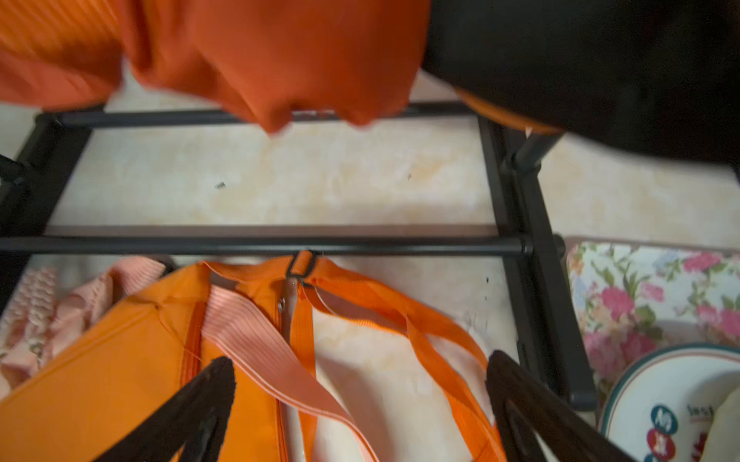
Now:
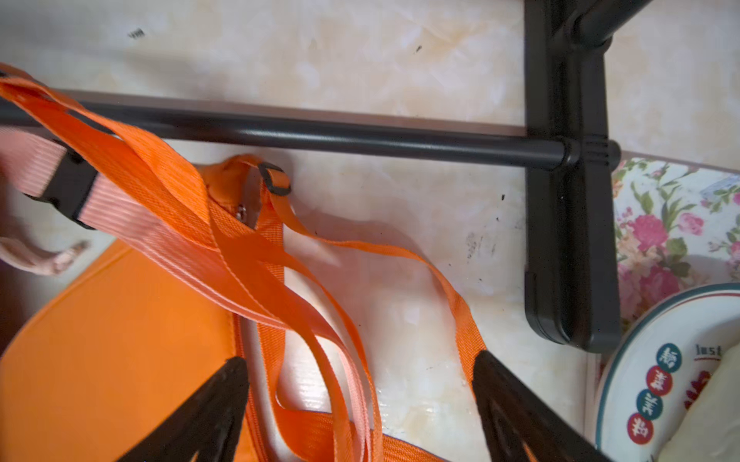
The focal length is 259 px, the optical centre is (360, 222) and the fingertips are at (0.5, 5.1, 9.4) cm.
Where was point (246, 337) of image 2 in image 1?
[287, 421]
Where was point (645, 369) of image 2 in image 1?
[644, 432]
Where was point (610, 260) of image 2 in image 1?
[573, 329]
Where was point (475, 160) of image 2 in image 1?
[459, 254]
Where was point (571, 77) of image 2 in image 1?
[518, 192]
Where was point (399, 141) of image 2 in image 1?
[401, 246]
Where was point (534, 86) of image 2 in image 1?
[496, 196]
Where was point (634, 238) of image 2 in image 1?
[605, 307]
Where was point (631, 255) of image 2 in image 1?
[606, 322]
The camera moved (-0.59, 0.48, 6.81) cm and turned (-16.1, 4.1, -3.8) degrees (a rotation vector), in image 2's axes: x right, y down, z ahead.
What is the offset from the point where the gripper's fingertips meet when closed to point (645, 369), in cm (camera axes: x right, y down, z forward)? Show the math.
Same point in image 1: (644, 432)
Lens distortion: small
Corrected for the turn = (644, 432) rotated by (16.1, -4.1, 3.8) degrees = (558, 336)
Parallax in x = 558 - 645 = -87 px
Pixels from centre = 558 - 360 = 198 px
Depth = (focal length × move right - pixels from centre × move ahead) / parallax = (259 × (-0.59) - 198 × 6.81) / (-87) = (-152.81 - 1348.38) / (-87) = -1501.19 / (-87) = 17.3 cm
Right of the camera ≈ 19.0 cm
Down from the camera ≈ 9.2 cm
Offset = (right, down, depth) - fingertips = (19.0, 9.2, 17.3) - (0.5, 5.1, 9.4) = (18.5, 4.1, 7.9) cm
If I closed now, would that point be between the fingertips? no
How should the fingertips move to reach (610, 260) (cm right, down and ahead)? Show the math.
Same point in image 1: (573, 329)
Lens distortion: small
Corrected for the turn = (573, 329) rotated by (16.1, -4.1, 3.8) degrees = (525, 259)
Parallax in x = 525 - 610 = -85 px
Pixels from centre = 525 - 360 = 165 px
Depth = (focal length × move right - pixels from centre × move ahead) / parallax = (259 × (-0.59) - 165 × 6.81) / (-85) = (-152.81 - 1123.65) / (-85) = -1276.46 / (-85) = 15.0 cm
Right of the camera = (x - centre x) × depth / focal length = (610 - 360) × 15.0 / 259 = 14.5 cm
Down from the camera = (y - centre y) × depth / focal length = (260 - 222) × 15.0 / 259 = 2.2 cm
Offset = (right, down, depth) - fingertips = (14.5, 2.2, 15.0) - (0.5, 5.1, 9.4) = (14.0, -2.9, 5.6) cm
If I closed now, would that point be between the fingertips? no
